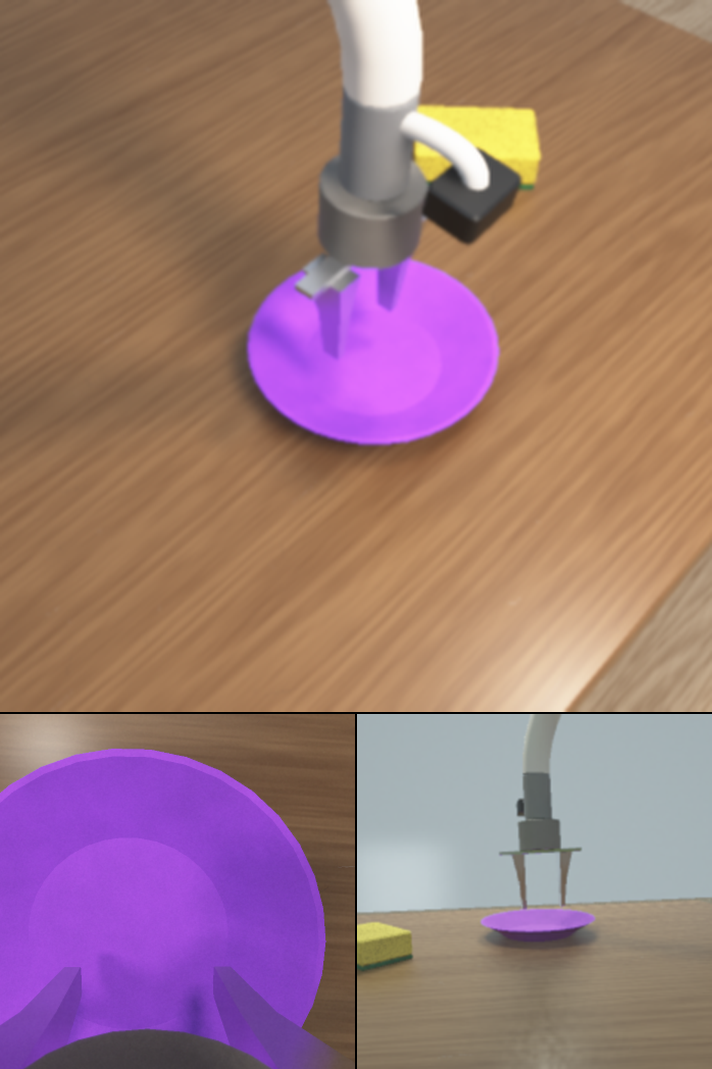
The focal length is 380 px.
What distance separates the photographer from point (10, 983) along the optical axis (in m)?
0.183

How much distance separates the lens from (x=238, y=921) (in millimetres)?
191

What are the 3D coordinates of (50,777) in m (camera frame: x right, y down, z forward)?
(-0.053, -0.047, 0.151)

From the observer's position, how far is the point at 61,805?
16.1 centimetres

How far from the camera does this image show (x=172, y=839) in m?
0.179

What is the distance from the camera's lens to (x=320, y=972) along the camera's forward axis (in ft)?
0.595

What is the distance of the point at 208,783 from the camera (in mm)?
159

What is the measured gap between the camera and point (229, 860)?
0.590 feet

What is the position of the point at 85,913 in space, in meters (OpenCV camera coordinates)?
(-0.045, 0.011, 0.184)

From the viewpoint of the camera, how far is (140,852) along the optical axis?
0.591 ft

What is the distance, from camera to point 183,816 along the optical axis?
6.74 inches
